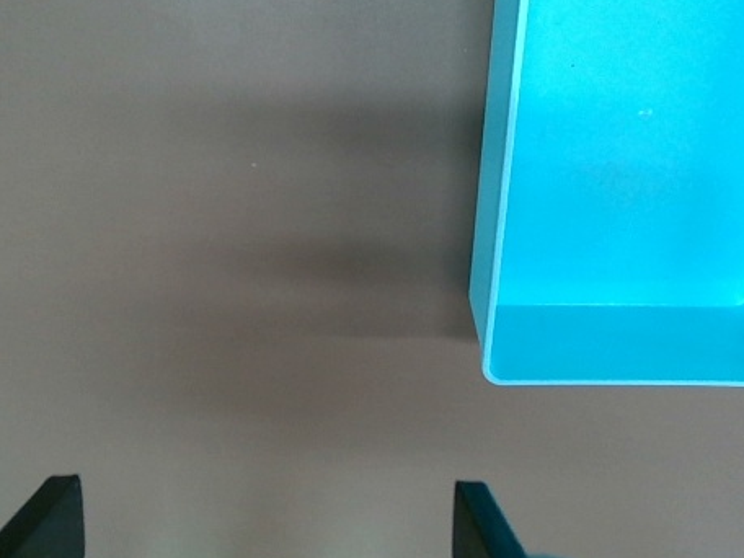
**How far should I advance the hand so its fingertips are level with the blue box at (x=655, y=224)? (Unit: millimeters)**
319 mm

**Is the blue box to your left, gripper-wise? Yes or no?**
no

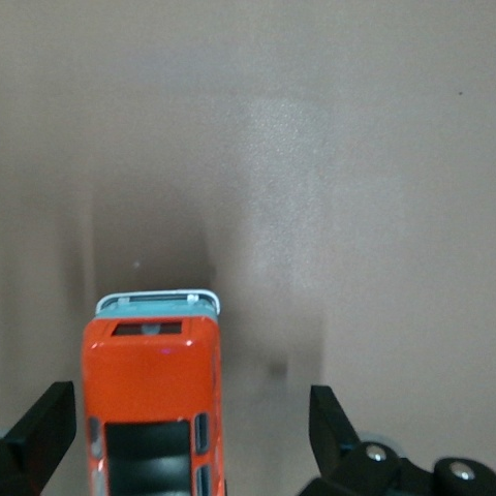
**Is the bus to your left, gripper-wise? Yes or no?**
yes

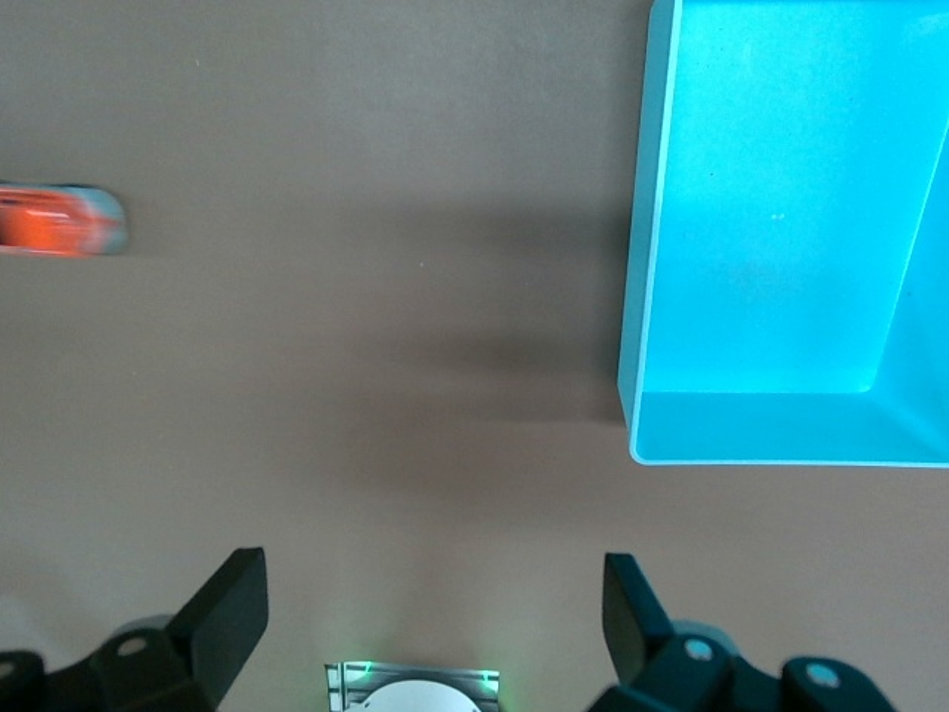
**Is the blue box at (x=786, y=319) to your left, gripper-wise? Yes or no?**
no

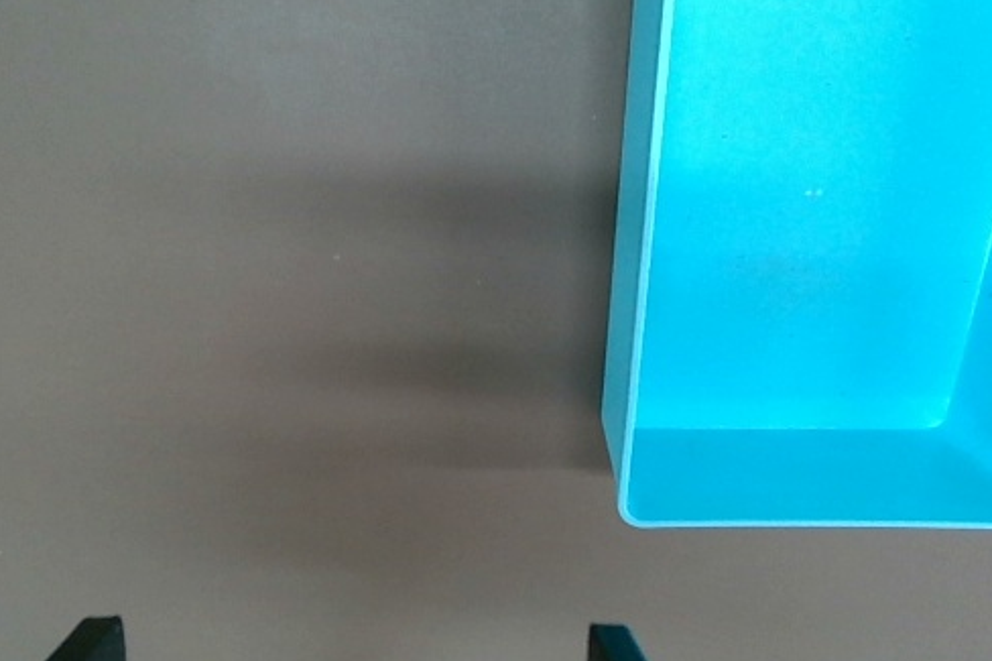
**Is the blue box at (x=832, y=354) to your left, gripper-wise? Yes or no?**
no

